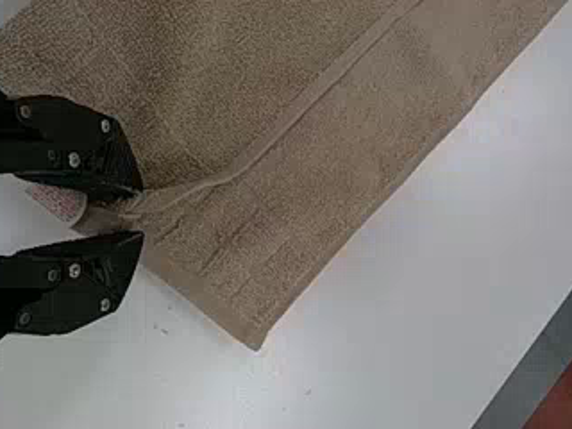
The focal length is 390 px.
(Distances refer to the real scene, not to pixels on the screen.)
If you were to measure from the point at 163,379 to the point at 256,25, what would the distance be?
21.1cm

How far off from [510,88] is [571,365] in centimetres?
202.0

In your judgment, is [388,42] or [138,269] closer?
[138,269]

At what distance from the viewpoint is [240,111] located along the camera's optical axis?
8.55 inches

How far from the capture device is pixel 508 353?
13.19 inches

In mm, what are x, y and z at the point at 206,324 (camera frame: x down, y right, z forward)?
(66, -48, 232)

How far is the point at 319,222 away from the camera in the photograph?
0.240 m

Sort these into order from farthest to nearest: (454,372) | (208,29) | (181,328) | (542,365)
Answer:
(542,365)
(454,372)
(181,328)
(208,29)

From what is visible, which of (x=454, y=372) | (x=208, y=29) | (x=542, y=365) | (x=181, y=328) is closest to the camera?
(x=208, y=29)

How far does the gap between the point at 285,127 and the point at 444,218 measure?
0.462ft

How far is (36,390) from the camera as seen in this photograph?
7.98 inches

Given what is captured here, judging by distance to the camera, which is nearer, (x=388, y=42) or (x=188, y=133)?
(x=188, y=133)

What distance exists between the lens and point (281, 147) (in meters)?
0.228

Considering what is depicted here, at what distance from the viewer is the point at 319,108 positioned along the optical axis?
23.4cm

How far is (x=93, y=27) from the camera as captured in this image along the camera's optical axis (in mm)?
182

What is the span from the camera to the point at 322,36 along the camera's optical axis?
22.9 centimetres

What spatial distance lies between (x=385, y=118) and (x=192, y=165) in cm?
12.5

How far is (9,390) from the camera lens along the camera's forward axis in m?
0.198

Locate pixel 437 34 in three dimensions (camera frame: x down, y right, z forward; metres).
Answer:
(-0.117, 0.098, 0.255)

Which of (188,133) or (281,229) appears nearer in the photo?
(188,133)

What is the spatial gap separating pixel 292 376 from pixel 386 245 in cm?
10.9

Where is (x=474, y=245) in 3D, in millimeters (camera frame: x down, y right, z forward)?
(24, 144, 302)

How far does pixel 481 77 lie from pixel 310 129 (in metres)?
0.138
